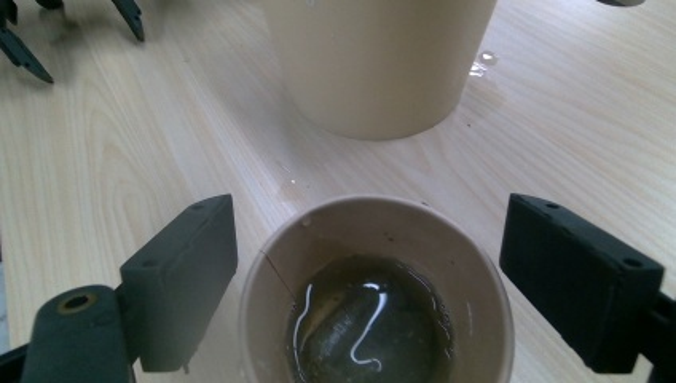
Q1. Point to any cup, then give the depth in cm.
A1. (375, 288), 14 cm

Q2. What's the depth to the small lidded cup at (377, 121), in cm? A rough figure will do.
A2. not in frame

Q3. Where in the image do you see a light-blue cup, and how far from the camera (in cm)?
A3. light-blue cup not found

Q4. What is the distance between the camera and the spot at pixel (490, 112), in cm? A rough figure will do.
A4. 24

